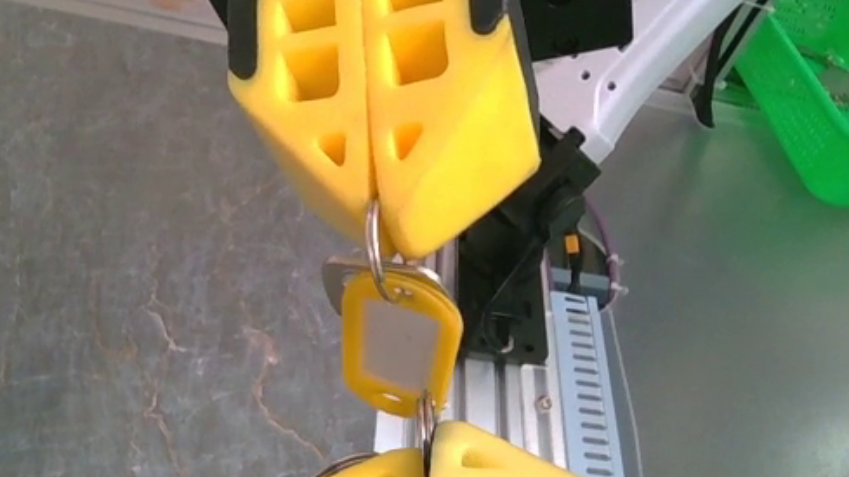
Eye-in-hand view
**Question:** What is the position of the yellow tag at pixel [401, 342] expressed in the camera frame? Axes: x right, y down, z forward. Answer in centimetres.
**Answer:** (-0.3, 2.2, 11.4)

